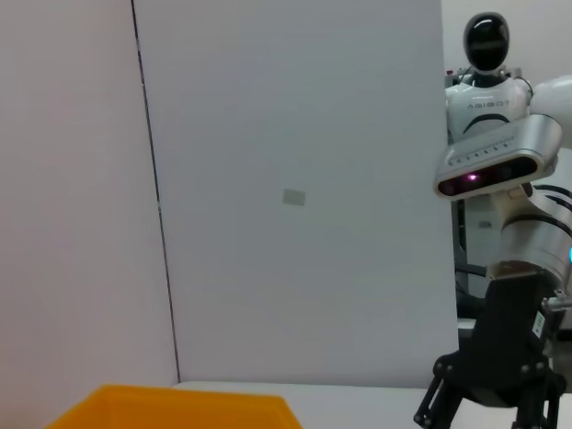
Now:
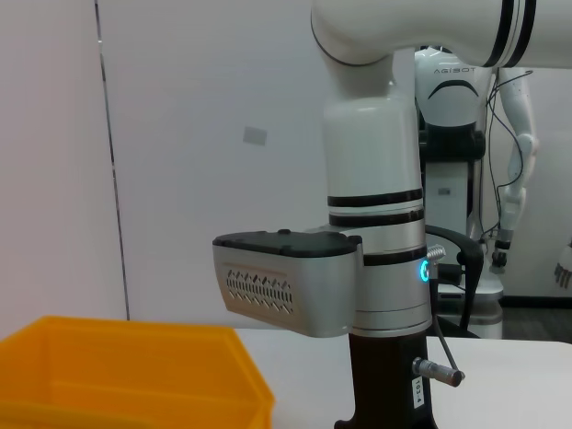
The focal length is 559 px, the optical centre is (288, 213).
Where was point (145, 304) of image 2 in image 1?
[194, 360]
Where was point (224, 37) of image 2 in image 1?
[263, 106]
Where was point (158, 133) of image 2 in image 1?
[203, 197]
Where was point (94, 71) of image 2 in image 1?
[143, 142]
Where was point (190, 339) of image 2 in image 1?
[241, 408]
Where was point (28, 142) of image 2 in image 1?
[85, 216]
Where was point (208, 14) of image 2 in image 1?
[247, 85]
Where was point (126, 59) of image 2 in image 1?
[172, 129]
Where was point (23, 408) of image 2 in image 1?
out of view
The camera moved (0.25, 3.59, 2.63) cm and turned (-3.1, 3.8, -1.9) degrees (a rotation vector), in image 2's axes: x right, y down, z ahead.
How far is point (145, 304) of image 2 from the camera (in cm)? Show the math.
Match in image 1: (194, 360)
Lens distortion: small
Corrected for the turn = (194, 360) rotated by (3.1, -3.8, 1.9) degrees = (152, 326)
Disparity in y = 326 - 304 = 22 px
Pixels from centre = 326 - 213 = 113 px
Depth = (focal length * move down - pixels from centre * move ahead) / disparity = (559 * 3.59 - 113 * 2.63) / 22 = (2006.81 - 297.19) / 22 = 1709.62 / 22 = 77.7 cm
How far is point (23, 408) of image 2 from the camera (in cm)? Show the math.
Match in image 1: out of view, so can't triangulate
Depth ~ 36.0 cm
